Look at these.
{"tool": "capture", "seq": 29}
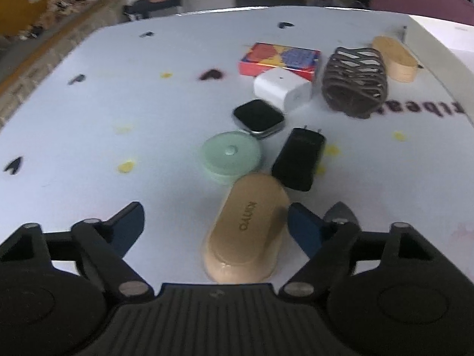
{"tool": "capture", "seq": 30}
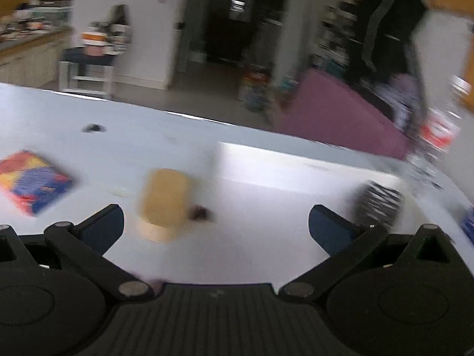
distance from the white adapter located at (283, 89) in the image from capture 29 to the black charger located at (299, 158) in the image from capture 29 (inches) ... 3.3
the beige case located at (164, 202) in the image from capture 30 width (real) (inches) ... 1.8
